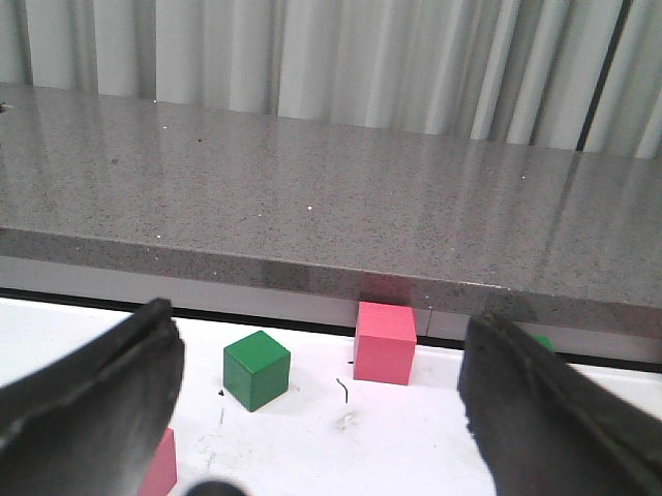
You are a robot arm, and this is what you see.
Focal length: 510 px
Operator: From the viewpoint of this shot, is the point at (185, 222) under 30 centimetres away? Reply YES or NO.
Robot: NO
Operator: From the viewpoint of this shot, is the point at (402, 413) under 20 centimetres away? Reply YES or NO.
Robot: NO
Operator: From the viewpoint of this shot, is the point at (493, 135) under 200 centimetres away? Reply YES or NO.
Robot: YES
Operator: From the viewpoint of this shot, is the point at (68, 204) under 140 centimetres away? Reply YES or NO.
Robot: YES
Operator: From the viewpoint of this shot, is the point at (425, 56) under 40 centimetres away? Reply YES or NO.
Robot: NO
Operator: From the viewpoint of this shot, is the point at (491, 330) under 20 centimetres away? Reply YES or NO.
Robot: YES
